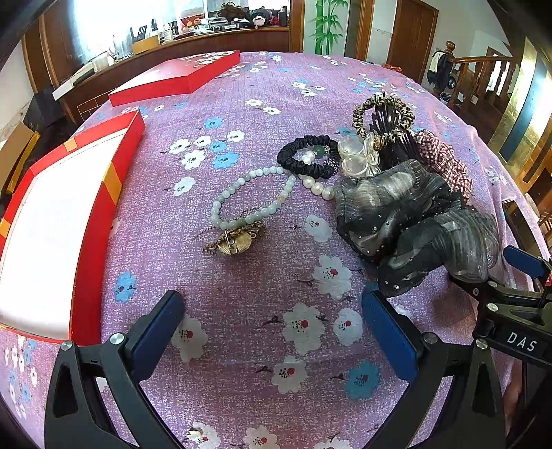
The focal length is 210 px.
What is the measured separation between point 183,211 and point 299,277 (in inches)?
3.78

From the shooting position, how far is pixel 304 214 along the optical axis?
5.74 inches

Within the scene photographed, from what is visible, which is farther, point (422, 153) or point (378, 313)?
point (422, 153)

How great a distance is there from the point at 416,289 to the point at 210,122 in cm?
26.2

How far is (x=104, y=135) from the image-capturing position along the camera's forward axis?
0.662ft

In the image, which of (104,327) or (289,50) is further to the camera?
(289,50)

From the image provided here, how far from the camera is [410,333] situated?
0.212 feet

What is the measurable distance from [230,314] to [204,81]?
1.302ft

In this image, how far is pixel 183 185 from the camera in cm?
16.2

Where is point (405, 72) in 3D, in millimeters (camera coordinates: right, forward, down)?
(2621, 2728, -3167)

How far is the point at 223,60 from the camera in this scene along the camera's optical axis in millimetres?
339

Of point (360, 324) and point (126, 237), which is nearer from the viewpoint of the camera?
point (360, 324)

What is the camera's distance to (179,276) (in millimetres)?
120

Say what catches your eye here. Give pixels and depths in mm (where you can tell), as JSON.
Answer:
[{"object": "open red box", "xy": [52, 235]}, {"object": "pearl bead bracelet", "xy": [254, 197]}, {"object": "black scrunchie", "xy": [305, 157]}, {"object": "gold brooch", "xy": [235, 242], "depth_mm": 127}, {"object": "grey gauze scrunchie", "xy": [414, 221]}, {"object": "red box lid", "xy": [176, 78], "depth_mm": 265}]

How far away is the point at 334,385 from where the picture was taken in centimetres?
8.7

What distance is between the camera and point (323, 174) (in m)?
0.15

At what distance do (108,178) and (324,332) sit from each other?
0.20 metres

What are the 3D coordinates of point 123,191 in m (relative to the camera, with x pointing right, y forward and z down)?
(-0.143, 0.161, -0.038)
